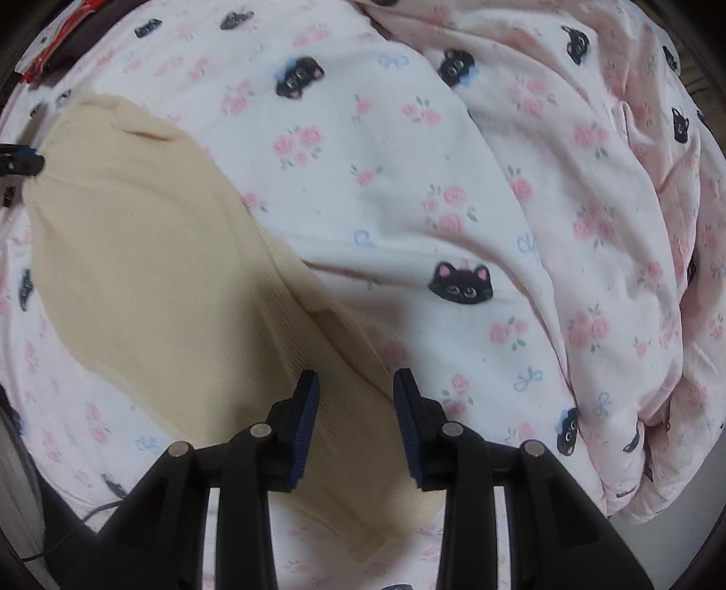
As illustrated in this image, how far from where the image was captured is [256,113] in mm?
134

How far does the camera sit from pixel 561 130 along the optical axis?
94 mm

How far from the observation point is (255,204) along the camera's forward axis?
0.13 m

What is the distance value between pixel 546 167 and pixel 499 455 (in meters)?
0.14

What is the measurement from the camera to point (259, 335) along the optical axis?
13.0 centimetres

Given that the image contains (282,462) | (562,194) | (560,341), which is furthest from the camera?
(560,341)

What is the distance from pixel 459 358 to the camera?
0.13 m

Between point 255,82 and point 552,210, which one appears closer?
point 552,210

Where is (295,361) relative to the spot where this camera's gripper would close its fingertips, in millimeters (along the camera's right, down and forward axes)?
(-30, -10, 2)

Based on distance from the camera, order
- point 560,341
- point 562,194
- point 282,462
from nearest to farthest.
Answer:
point 282,462 < point 562,194 < point 560,341

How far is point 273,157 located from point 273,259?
6.0 centimetres

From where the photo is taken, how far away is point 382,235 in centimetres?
13.5

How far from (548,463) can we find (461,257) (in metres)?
0.10

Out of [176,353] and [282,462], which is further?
[176,353]

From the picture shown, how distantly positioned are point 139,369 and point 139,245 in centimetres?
7.2

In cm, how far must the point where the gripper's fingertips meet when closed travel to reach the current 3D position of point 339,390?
1.2

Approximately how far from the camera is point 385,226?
133 mm

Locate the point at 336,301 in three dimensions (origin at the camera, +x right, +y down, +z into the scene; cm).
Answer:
(-0.9, -0.2, 13.0)

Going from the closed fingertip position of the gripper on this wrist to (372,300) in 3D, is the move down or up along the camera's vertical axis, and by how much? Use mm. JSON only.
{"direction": "up", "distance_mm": 39}

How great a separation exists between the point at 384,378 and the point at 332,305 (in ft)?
0.14

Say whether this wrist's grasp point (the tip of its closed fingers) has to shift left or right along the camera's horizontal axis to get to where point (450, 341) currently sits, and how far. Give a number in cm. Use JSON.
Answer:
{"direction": "right", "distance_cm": 4.5}

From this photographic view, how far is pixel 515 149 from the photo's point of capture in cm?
11.4

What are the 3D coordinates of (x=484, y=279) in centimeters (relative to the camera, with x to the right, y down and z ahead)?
(6.4, -1.3, 12.9)

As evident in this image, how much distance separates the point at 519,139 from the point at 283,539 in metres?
0.29

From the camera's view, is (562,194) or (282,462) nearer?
(282,462)

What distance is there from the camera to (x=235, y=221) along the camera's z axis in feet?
0.41

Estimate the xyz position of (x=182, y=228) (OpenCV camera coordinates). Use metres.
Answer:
(-0.091, -0.041, 0.123)
